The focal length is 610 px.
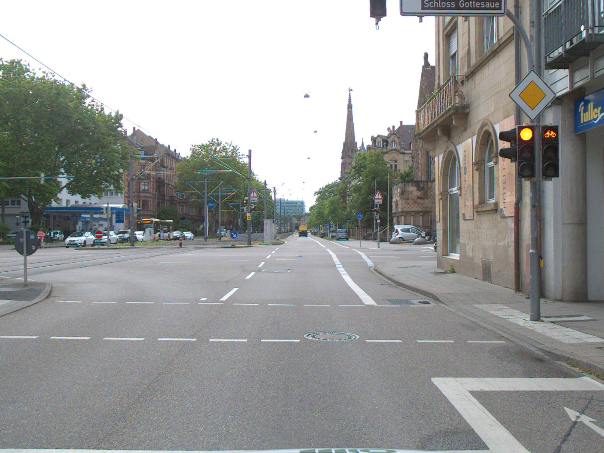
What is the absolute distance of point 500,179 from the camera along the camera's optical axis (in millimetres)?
14819

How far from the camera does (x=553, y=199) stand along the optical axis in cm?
1228

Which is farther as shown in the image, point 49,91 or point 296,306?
point 49,91

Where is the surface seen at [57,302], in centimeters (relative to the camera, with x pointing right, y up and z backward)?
(-477, -141, -1203)

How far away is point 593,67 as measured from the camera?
1057 cm

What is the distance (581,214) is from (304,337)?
6804 mm

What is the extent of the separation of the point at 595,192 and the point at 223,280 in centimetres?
1009

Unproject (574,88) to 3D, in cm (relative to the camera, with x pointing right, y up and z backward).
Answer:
(519, 250, -1148)

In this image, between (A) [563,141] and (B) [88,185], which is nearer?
(A) [563,141]

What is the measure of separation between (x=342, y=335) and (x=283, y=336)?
0.86 meters

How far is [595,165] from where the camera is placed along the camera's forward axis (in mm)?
12176

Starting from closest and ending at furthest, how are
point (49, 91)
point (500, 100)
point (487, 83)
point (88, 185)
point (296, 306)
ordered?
point (296, 306), point (500, 100), point (487, 83), point (49, 91), point (88, 185)

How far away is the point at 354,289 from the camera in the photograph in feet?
51.4

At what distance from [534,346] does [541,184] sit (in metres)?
5.70

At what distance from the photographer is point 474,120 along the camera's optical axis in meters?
17.0

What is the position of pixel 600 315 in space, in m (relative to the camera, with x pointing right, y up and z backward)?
(5.00, -1.42, -10.10)

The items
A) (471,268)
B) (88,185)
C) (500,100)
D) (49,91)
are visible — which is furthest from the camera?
(88,185)

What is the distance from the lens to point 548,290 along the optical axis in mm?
12512

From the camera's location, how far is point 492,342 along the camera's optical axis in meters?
8.05

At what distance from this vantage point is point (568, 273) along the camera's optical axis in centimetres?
1206

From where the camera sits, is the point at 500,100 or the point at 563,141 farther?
the point at 500,100

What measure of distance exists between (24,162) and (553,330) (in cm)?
7103

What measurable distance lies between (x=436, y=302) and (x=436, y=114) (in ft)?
29.1
